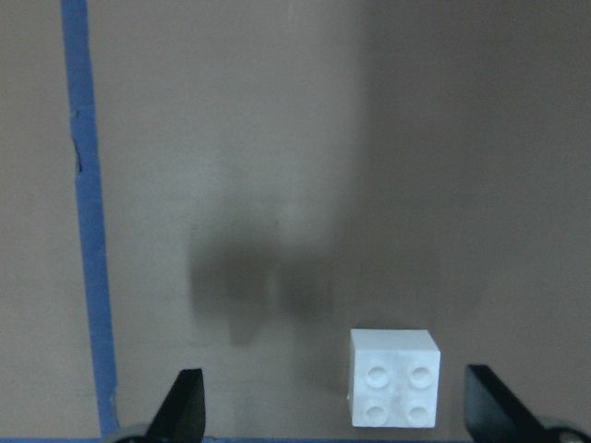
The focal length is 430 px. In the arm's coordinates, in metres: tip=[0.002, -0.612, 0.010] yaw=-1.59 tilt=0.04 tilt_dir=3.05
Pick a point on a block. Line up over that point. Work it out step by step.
Block: at (394, 390)
Where the gripper would land: (327, 351)
Gap right in the picture ~ 0.023 m
Gap up in the picture ~ -0.005 m
Picture right, in the arm's axes = (cos(yaw), sin(yaw)) = (cos(-1.59), sin(-1.59)) = (-0.019, -1.000)
Picture up, in the arm's axes = (-sin(yaw), cos(yaw)) = (1.000, -0.019)
Move = gap right * picture right + gap up * picture up = 0.023 * (-0.019, -1.000) + (-0.005) * (1.000, -0.019) = (-0.005, -0.023) m
New position = tip + move = (0.002, -0.612) + (-0.005, -0.023) = (-0.003, -0.635) m
Distance to move = sqrt((-0.005)**2 + (-0.023)**2) = 0.024 m
Already lined up (within 0.02 m)? 0.024 >= 0.02, so no
